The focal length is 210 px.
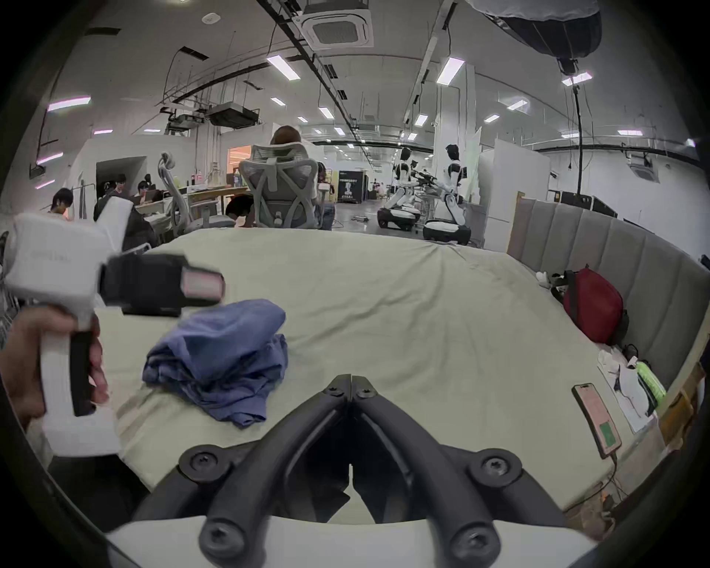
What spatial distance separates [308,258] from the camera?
697 millimetres

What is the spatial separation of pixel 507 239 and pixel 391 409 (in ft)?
4.358

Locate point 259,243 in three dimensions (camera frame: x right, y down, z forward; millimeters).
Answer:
(-416, -178, 848)

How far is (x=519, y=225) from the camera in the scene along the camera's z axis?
86.8 centimetres

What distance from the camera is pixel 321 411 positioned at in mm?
74

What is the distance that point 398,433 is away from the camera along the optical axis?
0.198 ft

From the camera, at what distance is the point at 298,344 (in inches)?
12.74

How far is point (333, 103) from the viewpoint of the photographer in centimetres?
534.1

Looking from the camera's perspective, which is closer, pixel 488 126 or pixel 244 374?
pixel 244 374

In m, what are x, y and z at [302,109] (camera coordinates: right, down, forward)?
(-1.846, -6.170, 5.591)

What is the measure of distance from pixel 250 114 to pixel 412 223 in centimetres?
620.5

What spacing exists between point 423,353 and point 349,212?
210.70 inches

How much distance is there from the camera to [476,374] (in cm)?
27.6

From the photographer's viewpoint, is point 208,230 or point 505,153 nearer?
point 208,230

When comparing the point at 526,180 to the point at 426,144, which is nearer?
the point at 526,180

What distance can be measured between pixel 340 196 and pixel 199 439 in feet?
24.260

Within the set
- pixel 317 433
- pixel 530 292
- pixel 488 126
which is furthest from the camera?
pixel 488 126

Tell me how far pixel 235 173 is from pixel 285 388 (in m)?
2.659

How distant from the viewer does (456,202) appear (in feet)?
8.765

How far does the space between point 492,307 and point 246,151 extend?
7991 mm

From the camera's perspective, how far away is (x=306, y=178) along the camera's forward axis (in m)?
1.193

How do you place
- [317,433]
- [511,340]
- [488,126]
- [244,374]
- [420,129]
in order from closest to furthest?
1. [317,433]
2. [244,374]
3. [511,340]
4. [488,126]
5. [420,129]

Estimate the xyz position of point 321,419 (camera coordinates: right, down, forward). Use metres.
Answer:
(-0.013, 0.052, 0.070)
